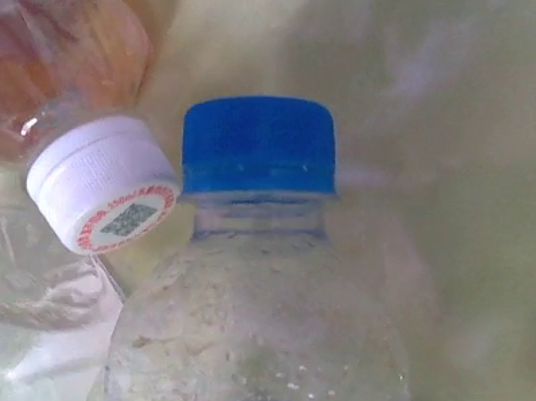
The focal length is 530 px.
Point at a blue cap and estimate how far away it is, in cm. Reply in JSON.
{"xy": [257, 143], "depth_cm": 9.3}
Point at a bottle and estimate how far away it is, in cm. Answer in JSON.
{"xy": [12, 46], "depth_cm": 10.7}
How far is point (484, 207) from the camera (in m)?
0.11
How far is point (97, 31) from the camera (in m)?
0.12
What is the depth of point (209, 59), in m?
0.14
